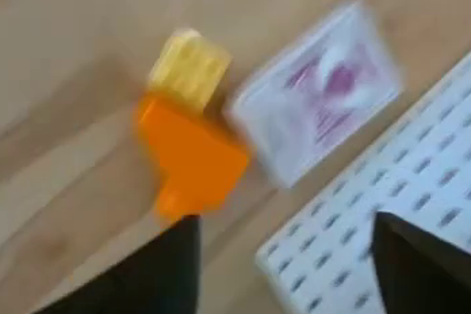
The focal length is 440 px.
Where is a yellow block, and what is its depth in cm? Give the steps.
Location: (190, 61)
Edges: (173, 99), (206, 38)
Size in pixels = √((206 - 173)² + (99 - 38)²) = 69 px
Physical size ≈ 3.6 cm
Distance from the camera = focal length × physical size / size in pixels = 440 × 3.6 / 69 = 23.0 cm
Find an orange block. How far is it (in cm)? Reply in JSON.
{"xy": [190, 157], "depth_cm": 23.0}
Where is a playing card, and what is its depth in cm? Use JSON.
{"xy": [313, 107], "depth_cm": 25.9}
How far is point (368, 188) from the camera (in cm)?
27.0
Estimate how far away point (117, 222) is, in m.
0.259
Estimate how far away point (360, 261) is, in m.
0.232
